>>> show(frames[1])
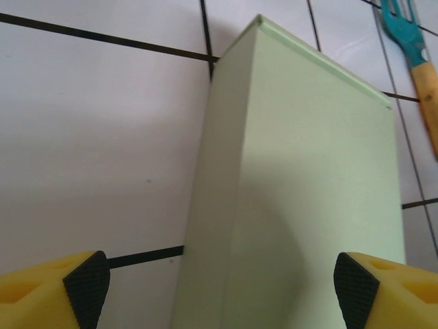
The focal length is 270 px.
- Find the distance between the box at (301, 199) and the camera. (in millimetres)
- 109 mm
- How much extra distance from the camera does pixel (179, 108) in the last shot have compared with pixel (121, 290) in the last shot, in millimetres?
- 31 mm
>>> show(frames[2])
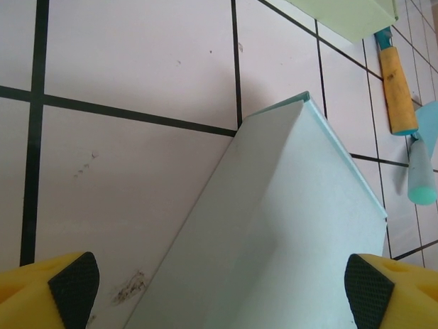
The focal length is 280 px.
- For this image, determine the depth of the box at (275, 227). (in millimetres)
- 106 mm
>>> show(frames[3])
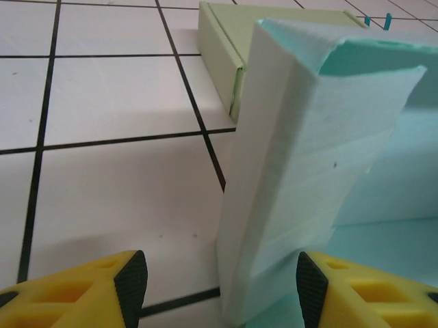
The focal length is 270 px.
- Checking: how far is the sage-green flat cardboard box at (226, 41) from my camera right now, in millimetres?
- 190 mm
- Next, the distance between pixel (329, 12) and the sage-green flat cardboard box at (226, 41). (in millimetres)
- 136 mm
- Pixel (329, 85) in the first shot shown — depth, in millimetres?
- 135 mm
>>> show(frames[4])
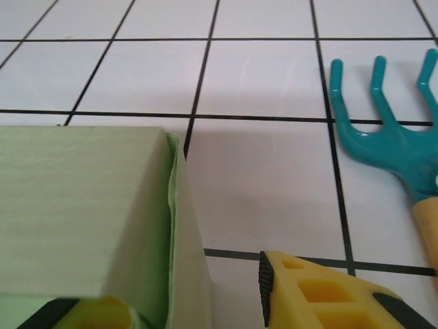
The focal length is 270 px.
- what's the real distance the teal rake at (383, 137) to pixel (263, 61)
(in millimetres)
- 116 mm
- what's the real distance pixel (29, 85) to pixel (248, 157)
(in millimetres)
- 210 mm
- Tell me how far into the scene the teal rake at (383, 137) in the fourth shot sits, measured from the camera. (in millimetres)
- 173 mm
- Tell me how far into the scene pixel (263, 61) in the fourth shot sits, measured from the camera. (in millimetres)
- 234 mm
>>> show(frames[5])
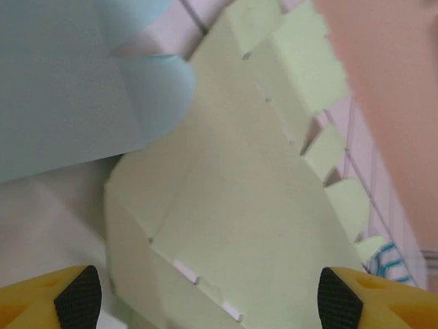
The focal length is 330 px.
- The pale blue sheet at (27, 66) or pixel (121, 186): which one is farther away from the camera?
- pixel (121, 186)
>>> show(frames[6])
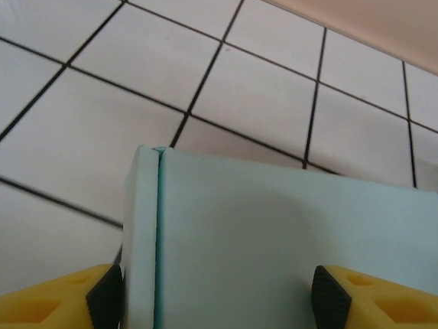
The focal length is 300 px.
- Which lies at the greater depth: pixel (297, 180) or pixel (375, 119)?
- pixel (375, 119)
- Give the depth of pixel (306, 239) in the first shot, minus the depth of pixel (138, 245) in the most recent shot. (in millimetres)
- 27 mm
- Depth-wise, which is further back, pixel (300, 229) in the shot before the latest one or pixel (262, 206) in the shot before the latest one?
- pixel (300, 229) in the shot before the latest one
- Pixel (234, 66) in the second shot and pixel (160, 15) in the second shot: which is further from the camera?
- pixel (234, 66) in the second shot
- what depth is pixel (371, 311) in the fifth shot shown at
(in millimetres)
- 68 mm
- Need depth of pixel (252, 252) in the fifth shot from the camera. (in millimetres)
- 212 mm
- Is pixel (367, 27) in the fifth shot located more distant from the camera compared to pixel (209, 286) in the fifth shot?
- yes
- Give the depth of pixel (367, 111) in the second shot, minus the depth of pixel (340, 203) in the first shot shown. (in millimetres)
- 168 mm
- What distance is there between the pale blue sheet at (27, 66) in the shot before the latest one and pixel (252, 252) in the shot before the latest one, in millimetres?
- 160 mm
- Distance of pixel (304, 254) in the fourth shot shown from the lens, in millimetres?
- 143 mm
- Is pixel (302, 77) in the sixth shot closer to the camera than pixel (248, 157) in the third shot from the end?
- no
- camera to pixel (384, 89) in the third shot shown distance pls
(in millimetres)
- 62 mm
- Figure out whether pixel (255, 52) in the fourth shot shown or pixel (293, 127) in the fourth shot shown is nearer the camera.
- pixel (293, 127) in the fourth shot shown
